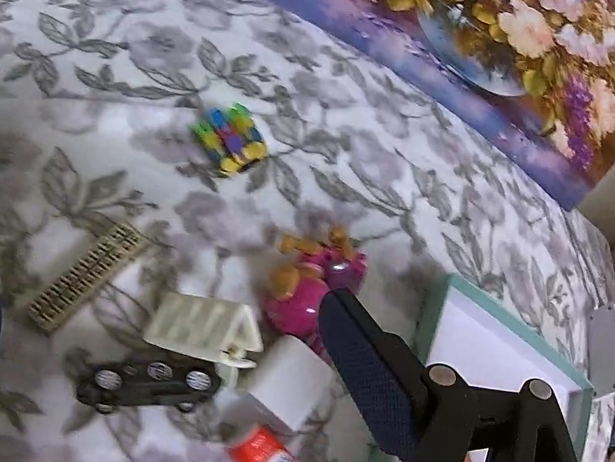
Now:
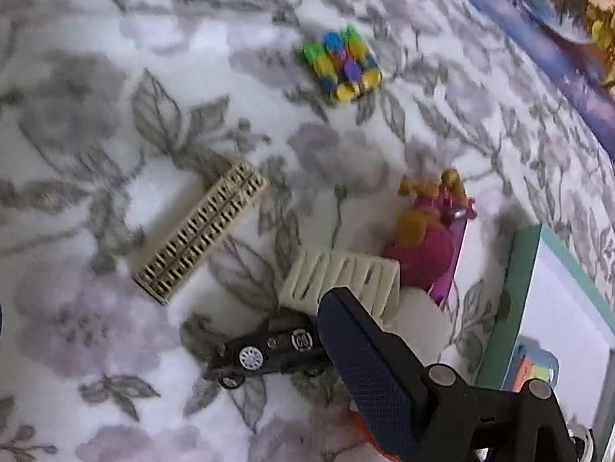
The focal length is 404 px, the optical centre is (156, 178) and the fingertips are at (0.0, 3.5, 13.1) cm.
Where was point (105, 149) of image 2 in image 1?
[16, 209]
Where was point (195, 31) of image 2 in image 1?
[103, 115]
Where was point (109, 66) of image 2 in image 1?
[28, 143]
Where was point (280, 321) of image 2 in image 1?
[143, 354]
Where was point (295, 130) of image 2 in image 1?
[183, 198]
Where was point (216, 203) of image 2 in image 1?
[97, 255]
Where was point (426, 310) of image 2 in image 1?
[302, 357]
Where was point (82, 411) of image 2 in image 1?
out of view
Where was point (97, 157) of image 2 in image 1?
[9, 215]
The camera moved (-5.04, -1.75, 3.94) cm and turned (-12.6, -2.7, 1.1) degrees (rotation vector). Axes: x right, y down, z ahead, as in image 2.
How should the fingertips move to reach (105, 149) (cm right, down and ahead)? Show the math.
Same point in image 1: (16, 209)
Lens distortion: too large to triangulate
Estimated depth ~ 20.5 cm
Right of the camera = (x - centre x) * depth / focal length = (105 - 156) * 20.5 / 404 = -2.6 cm
Down from the camera = (y - centre y) * depth / focal length = (149 - 178) * 20.5 / 404 = -1.5 cm
Offset = (right, down, depth) - fingertips = (-2.6, -1.5, 20.5) - (0.0, 3.5, 13.1) = (-2.6, -5.0, 7.4) cm
Between the fingers? no
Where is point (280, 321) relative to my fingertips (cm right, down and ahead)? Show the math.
Same point in image 1: (143, 354)
Lens distortion: too large to triangulate
Estimated depth ~ 16.5 cm
Right of the camera ~ 5.5 cm
Down from the camera ~ 6.3 cm
Offset = (right, down, depth) - fingertips = (5.5, 6.3, 16.5) - (0.0, 3.5, 13.1) = (5.5, 2.8, 3.4) cm
Between the fingers? no
